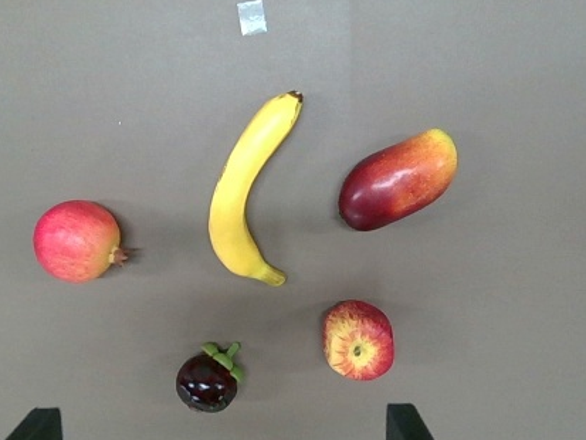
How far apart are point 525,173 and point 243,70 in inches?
11.51

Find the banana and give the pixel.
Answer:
(244, 190)

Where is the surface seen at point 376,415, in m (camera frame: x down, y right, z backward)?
(0.210, 0.089, -0.600)

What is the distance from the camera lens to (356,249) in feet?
1.838

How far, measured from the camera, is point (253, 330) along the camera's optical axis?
1.890ft

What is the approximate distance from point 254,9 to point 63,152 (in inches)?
9.17

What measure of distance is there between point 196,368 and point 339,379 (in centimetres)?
15.5

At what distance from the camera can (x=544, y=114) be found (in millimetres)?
536

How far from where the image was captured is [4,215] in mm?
543

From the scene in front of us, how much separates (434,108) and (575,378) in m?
0.324

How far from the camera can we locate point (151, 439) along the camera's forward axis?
1.974ft

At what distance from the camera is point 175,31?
510 millimetres

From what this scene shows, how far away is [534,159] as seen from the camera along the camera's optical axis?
0.545 m

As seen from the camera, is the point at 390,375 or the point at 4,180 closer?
the point at 4,180

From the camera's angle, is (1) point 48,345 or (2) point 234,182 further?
(1) point 48,345

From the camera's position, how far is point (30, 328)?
0.570 metres

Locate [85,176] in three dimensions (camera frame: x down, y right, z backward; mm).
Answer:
(-43, -207, -537)
